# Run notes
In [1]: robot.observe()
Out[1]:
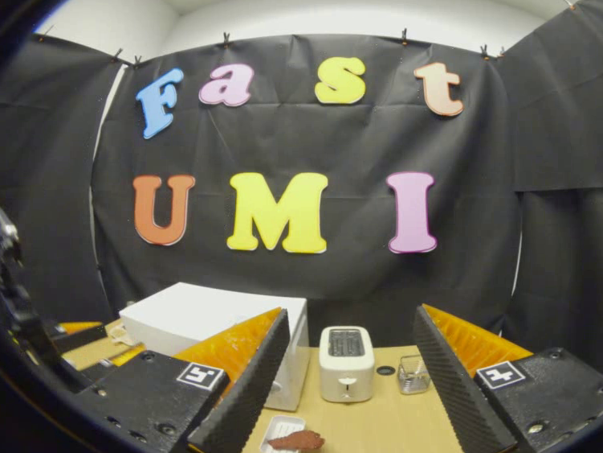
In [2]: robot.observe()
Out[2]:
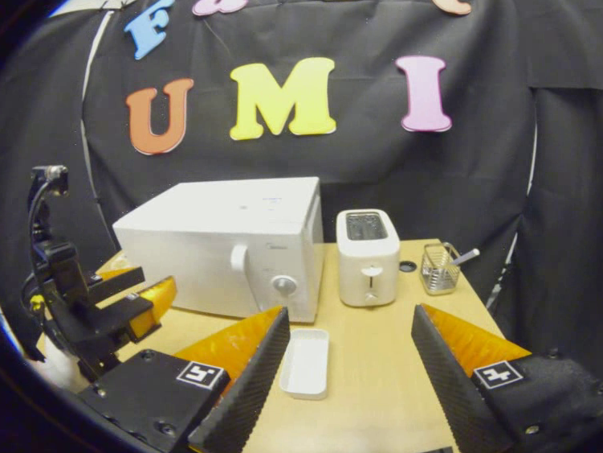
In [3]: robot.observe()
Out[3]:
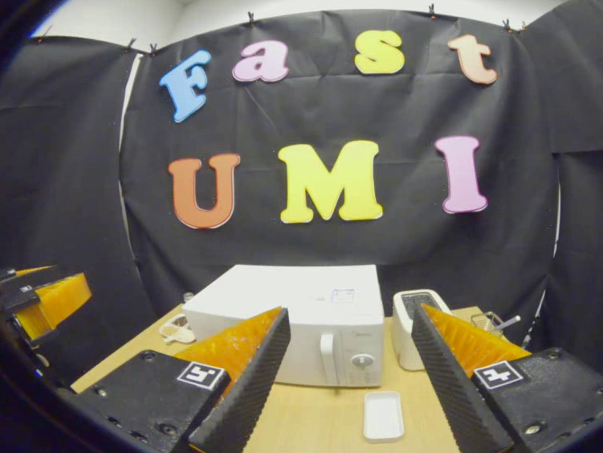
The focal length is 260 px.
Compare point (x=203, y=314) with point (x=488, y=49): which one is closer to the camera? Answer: point (x=203, y=314)
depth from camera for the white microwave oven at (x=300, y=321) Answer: 43.6 centimeters
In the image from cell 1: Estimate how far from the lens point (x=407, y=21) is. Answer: 73.6 centimeters
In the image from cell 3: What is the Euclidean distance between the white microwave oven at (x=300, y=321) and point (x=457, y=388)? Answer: 40.0 centimeters
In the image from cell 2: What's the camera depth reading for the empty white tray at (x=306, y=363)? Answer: 38.6 centimeters
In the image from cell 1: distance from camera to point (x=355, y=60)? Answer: 81.0 centimeters
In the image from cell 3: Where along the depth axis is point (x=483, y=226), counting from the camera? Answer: 75.2 centimeters
